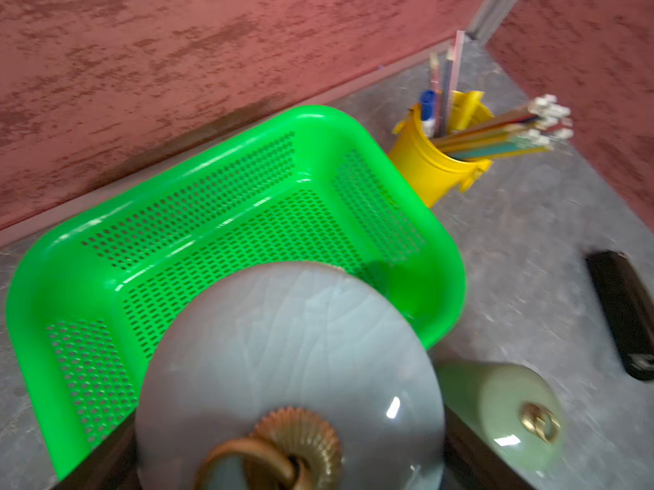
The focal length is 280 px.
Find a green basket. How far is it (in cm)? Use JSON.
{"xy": [299, 191], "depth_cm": 38.8}
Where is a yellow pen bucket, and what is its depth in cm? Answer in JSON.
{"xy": [432, 172], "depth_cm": 31.6}
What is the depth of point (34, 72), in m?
0.242
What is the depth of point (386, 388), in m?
0.066
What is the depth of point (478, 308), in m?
0.364
